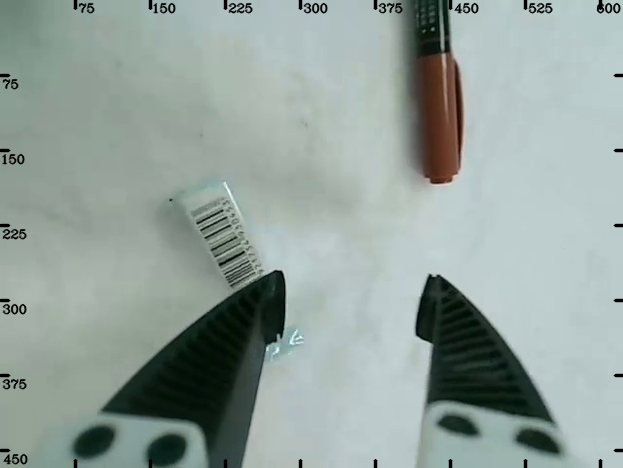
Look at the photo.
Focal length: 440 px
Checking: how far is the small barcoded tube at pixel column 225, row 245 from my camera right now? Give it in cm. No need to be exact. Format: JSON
{"result_cm": 16}

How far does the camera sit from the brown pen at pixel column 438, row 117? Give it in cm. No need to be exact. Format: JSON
{"result_cm": 16}

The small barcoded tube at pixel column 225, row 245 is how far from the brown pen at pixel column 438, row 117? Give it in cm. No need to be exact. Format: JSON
{"result_cm": 9}

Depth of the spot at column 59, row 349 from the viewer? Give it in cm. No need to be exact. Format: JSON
{"result_cm": 15}

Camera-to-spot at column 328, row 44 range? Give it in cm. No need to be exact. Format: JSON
{"result_cm": 16}

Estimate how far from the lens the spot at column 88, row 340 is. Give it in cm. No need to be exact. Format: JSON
{"result_cm": 15}

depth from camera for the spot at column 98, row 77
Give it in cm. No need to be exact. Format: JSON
{"result_cm": 14}

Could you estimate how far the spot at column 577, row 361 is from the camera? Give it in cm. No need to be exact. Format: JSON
{"result_cm": 21}

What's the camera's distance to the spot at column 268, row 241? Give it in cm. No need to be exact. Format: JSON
{"result_cm": 16}

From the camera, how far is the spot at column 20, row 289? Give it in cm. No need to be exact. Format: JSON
{"result_cm": 15}

